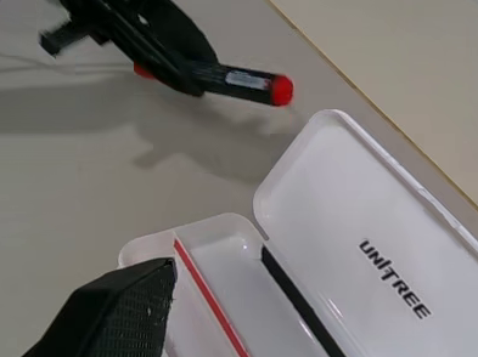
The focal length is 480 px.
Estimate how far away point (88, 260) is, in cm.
27.0
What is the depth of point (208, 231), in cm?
31.2
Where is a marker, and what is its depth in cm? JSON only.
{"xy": [245, 84], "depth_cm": 31.7}
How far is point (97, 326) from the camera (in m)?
0.068
